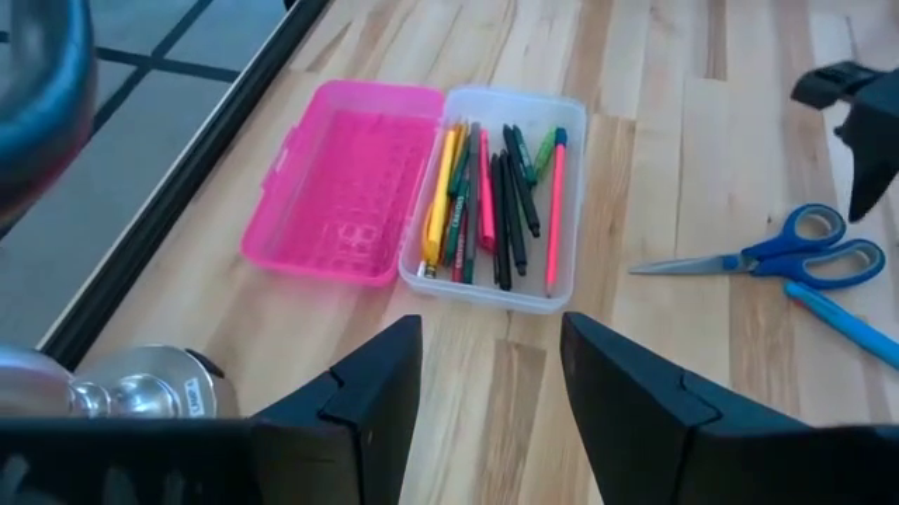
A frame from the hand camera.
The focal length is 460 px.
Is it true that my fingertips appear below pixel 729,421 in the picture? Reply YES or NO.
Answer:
NO.
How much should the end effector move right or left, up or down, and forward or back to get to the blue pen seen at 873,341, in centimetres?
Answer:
To get to the blue pen seen at 873,341: 29.2 cm to the right, 11.2 cm down and 18.9 cm forward.
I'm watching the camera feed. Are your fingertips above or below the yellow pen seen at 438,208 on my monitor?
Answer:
In the shot, the fingertips are below the yellow pen seen at 438,208.
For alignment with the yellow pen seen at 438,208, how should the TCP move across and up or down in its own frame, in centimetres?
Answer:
Aligning the claw with the yellow pen seen at 438,208 in the tool frame takes 2.3 cm to the left and 3.8 cm down.
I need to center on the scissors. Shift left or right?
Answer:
Right, as far as I can tell.
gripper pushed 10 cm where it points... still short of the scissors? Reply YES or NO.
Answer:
YES
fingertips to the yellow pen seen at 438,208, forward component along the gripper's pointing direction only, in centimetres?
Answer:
28.4 cm more.
